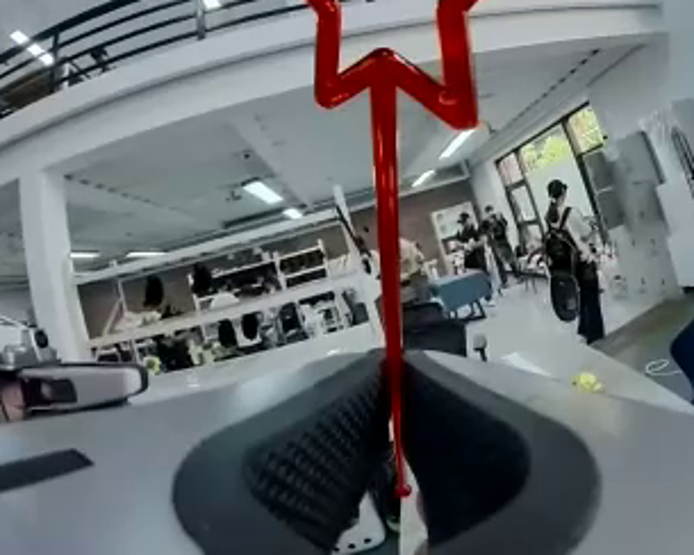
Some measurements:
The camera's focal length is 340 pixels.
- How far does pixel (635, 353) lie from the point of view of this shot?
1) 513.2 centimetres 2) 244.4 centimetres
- 2
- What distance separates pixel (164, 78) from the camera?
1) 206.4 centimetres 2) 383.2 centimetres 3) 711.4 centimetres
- 1
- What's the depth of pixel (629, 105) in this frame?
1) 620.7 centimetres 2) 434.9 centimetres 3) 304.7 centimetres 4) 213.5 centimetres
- 3
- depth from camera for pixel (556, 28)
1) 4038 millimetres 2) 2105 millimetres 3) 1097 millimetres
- 2
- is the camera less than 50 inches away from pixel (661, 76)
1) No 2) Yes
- 1
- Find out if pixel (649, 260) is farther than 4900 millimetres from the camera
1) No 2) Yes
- 1
